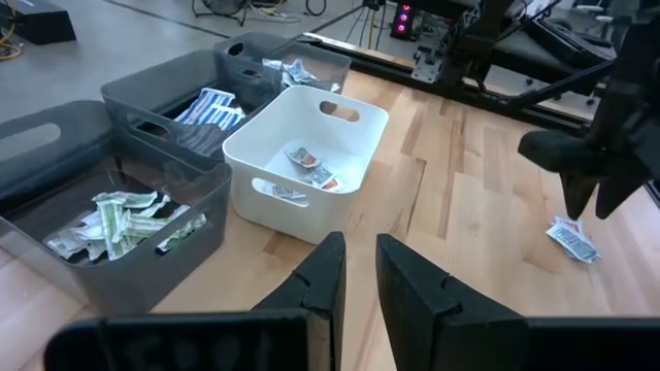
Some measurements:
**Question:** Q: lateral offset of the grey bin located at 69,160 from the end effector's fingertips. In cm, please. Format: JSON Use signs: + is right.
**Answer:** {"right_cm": -27.0}

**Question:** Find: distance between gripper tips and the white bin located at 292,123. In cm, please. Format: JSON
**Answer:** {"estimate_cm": 31.3}

